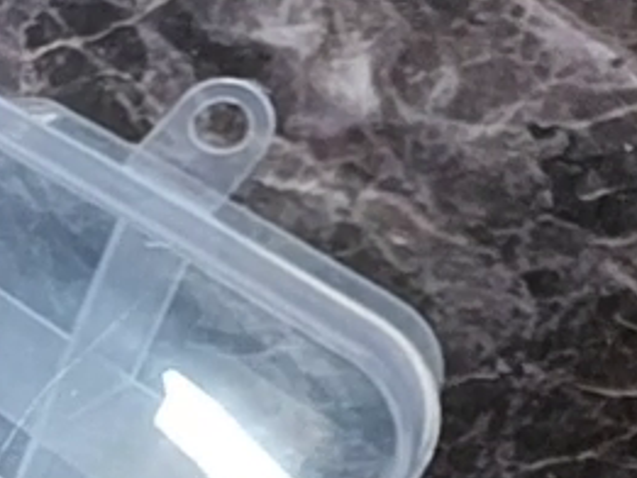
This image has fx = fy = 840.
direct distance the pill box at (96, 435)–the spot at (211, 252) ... 28 mm
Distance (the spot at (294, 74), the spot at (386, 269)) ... 22 mm
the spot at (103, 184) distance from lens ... 91 mm
